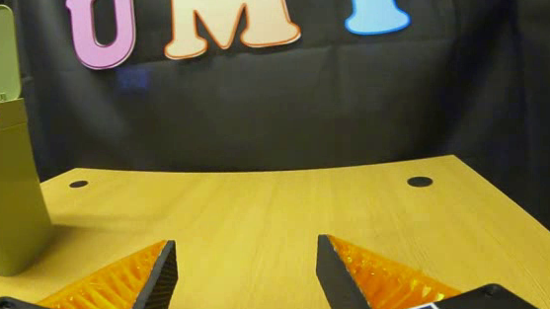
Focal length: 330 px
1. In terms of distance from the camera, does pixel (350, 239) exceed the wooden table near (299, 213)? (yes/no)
No
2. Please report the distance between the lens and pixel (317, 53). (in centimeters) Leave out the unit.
75.7
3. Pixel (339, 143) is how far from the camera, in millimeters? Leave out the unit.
815
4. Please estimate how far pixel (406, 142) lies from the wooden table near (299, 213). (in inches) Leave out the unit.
15.6
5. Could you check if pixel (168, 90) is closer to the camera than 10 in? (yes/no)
No
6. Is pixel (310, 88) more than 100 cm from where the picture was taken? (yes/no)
No
